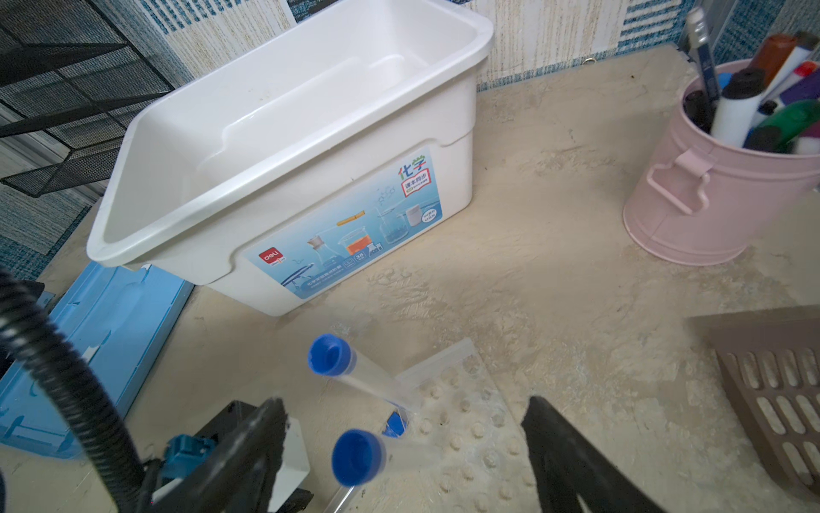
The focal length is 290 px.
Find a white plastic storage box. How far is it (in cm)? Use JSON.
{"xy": [303, 159], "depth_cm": 19.4}
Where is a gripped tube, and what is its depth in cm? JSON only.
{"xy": [334, 360], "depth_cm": 12.2}
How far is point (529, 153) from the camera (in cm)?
36.9
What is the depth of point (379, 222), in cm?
28.9
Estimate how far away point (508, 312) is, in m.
0.274
